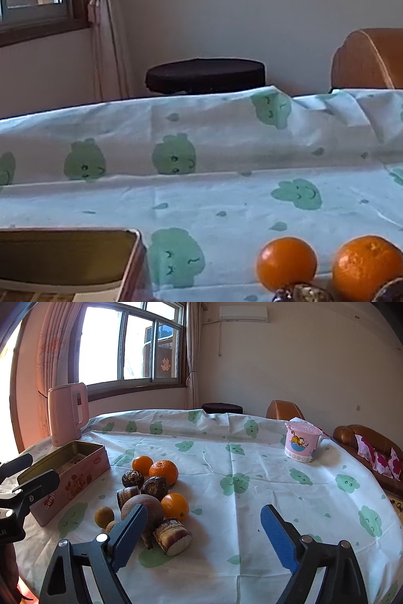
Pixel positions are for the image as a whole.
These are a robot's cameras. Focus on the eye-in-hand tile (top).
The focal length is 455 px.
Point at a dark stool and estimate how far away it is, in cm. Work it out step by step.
Position in the image: (204, 74)
Opposite edges: (145, 80), (265, 71)
Size in pixels = sqrt((265 - 145)^2 + (80 - 71)^2) = 120 px
Real size ≈ 57.6 cm
Distance from the camera = focal length * real size / size in pixels = 455 * 57.6 / 120 = 218.4 cm
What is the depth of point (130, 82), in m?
2.42
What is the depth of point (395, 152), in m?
0.47
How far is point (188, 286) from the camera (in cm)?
28.4
